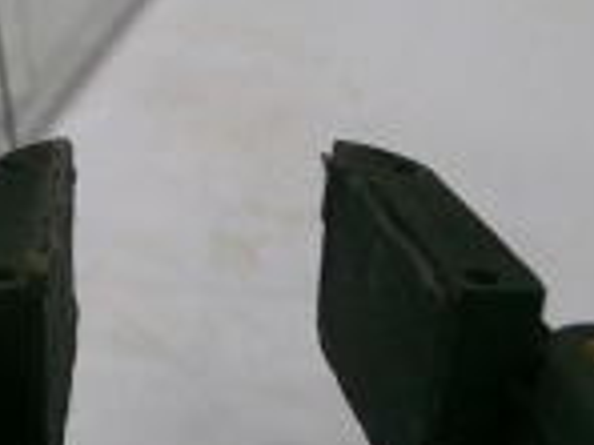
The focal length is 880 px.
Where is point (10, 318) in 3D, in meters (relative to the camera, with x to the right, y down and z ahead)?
(-0.024, 0.008, 0.070)

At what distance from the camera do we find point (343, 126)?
24.9cm

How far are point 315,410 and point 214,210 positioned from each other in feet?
0.208

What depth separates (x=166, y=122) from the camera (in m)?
0.246

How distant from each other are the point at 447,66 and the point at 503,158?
0.047 m

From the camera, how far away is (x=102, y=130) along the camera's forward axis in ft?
0.791

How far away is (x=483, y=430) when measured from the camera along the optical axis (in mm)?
79

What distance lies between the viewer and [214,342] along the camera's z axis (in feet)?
0.608

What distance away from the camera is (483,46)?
0.942ft

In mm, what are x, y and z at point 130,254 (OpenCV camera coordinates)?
(-40, 8, 204)

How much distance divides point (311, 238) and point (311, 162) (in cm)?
3.0

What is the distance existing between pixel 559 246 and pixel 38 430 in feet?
0.543

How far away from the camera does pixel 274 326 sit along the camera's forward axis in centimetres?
19.1

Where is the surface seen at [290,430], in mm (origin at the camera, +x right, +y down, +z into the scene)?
(-2, 40, 170)

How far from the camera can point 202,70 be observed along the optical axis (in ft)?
0.882

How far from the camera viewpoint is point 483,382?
3.06 inches

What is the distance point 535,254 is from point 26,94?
13.6 cm

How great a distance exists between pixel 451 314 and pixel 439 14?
241mm
